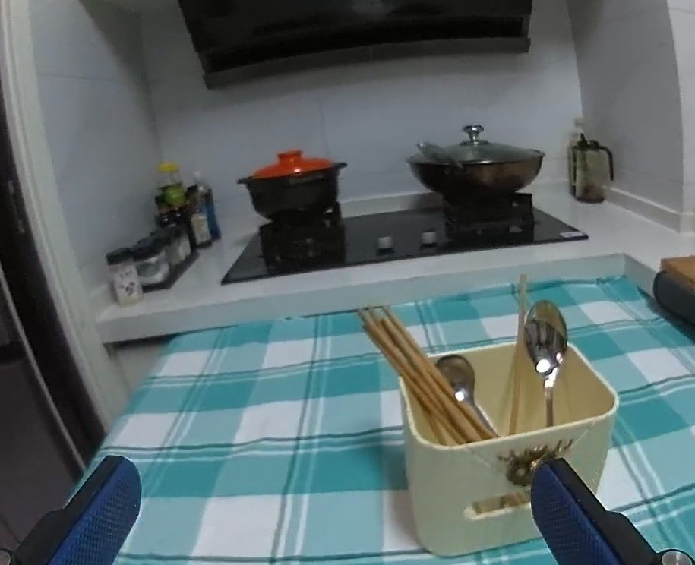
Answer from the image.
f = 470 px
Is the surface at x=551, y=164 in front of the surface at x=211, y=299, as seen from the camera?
no
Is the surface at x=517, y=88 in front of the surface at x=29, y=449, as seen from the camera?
no
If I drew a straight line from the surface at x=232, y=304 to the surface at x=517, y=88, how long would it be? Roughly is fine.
101 cm
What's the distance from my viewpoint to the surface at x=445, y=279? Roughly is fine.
80 cm
